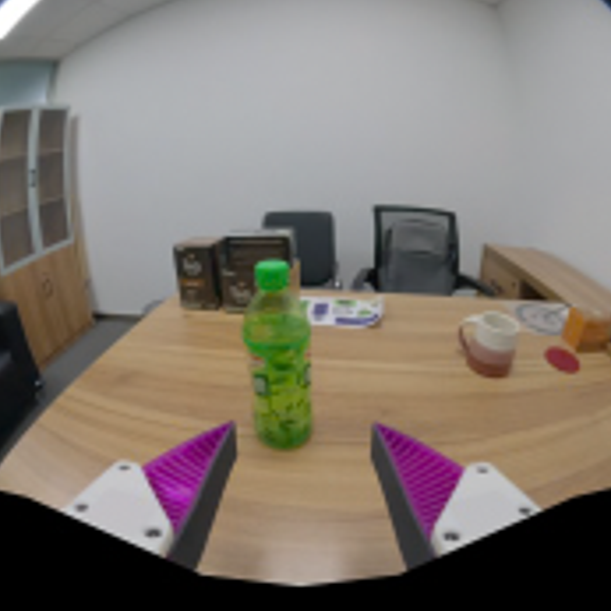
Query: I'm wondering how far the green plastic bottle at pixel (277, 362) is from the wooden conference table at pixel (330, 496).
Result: The distance is about 14.5 centimeters.
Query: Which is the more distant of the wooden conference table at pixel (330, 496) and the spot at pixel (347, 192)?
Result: I'd go with the spot at pixel (347, 192).
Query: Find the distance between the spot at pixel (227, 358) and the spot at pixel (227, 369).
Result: About 2.9 centimeters.
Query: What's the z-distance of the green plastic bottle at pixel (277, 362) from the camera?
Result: Looks like 26.8 centimeters.
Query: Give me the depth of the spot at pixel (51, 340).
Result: About 167.0 centimeters from the camera.
